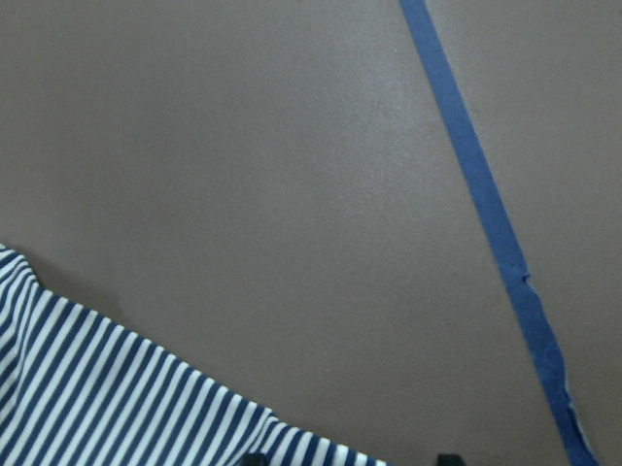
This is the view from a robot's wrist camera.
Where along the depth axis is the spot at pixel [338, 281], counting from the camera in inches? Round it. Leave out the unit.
7
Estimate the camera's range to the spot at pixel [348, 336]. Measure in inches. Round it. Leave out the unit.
7
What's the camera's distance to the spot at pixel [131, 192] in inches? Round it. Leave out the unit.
8
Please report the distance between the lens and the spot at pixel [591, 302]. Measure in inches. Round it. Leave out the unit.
6
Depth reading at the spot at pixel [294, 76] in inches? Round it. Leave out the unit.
8
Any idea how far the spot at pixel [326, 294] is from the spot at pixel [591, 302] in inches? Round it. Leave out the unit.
4
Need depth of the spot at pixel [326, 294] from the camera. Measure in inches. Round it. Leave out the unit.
7
